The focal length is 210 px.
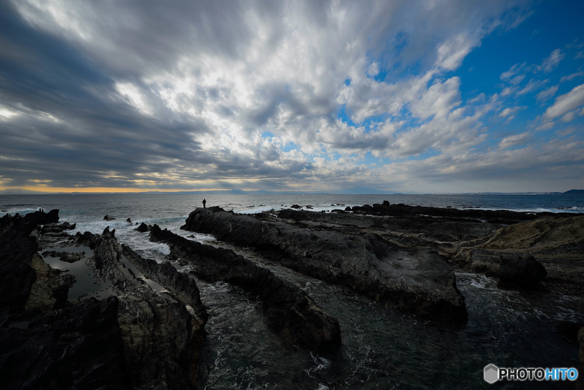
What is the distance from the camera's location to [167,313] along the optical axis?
720cm

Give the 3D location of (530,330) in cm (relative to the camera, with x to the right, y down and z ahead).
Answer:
(847, 481, 730)

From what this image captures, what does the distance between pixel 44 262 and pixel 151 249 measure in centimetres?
594

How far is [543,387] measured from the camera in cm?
526

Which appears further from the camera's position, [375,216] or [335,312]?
[375,216]

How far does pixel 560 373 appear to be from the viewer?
5.72m

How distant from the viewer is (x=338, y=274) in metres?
11.3

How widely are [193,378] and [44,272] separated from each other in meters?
11.4

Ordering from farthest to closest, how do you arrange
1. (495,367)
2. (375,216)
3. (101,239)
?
(375,216) → (101,239) → (495,367)

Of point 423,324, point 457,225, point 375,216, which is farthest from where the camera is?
point 375,216

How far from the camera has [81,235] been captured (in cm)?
2153

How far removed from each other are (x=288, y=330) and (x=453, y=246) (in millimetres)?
17199

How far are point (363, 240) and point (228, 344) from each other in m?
9.84

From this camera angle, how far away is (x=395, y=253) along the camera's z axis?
1391 cm

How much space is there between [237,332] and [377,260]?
842 cm

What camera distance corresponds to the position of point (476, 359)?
614cm

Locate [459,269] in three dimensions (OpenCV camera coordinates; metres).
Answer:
(10.63, 4.73, 12.99)

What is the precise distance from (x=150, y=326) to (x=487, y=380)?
32.2ft

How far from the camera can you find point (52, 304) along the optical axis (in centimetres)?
730

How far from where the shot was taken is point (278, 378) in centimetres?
550

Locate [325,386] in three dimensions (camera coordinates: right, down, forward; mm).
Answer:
(870, 4898, 5262)

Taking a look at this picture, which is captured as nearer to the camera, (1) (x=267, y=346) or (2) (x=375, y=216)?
(1) (x=267, y=346)

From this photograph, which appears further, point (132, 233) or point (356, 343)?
point (132, 233)
